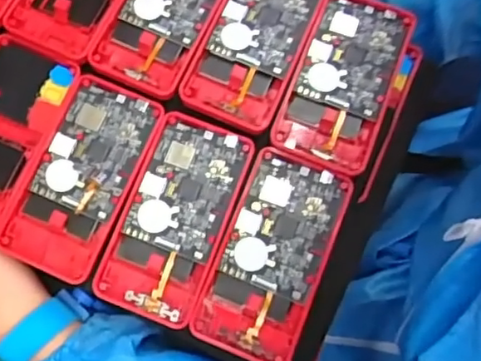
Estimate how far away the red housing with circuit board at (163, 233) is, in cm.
35.4
